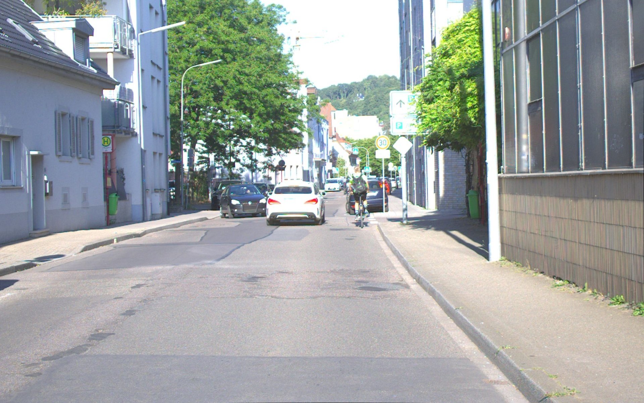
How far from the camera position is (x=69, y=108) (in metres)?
32.7

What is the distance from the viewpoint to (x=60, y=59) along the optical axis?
30938 millimetres

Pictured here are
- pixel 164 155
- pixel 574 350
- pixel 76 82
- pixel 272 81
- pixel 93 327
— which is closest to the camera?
pixel 574 350

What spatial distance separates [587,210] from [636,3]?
9.34ft

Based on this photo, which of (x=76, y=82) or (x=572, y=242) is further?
(x=76, y=82)

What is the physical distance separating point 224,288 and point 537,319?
19.5ft

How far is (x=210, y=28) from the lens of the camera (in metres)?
71.6

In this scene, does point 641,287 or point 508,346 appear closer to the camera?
point 508,346

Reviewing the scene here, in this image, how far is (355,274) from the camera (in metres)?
18.8

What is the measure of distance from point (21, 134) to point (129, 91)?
13006 mm

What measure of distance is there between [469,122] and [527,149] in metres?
5.33

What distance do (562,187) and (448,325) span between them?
9.93 feet

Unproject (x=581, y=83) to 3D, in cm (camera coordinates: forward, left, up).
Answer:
(1372, -312, 135)

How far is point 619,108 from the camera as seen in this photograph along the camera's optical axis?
483 inches

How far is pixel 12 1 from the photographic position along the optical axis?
3454 centimetres

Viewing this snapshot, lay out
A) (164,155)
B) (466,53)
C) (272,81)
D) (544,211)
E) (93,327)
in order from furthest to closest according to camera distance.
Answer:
(272,81) → (164,155) → (466,53) → (544,211) → (93,327)

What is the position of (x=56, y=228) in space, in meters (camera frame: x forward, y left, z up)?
(31.07, 7.13, -0.84)

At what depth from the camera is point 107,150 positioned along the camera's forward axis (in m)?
37.3

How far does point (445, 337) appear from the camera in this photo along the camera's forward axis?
37.4 ft

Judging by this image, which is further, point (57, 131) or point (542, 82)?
point (57, 131)

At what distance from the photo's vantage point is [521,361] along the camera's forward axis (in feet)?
29.9

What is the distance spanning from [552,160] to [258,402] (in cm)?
834

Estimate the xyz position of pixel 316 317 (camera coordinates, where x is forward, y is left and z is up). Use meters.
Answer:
(13.02, 0.04, -1.35)
